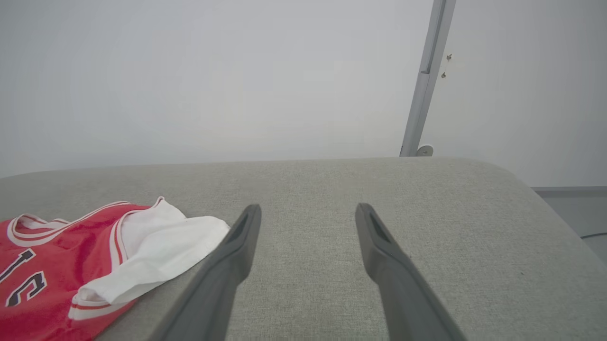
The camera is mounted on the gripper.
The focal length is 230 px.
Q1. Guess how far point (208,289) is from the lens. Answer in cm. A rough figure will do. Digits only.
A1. 7

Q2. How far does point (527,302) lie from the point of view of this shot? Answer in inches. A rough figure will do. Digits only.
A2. 8

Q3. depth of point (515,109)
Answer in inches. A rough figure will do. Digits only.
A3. 23

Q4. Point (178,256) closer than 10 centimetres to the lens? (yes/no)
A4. no

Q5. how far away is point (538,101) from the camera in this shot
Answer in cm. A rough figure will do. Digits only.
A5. 57

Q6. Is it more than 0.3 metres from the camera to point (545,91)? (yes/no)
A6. yes

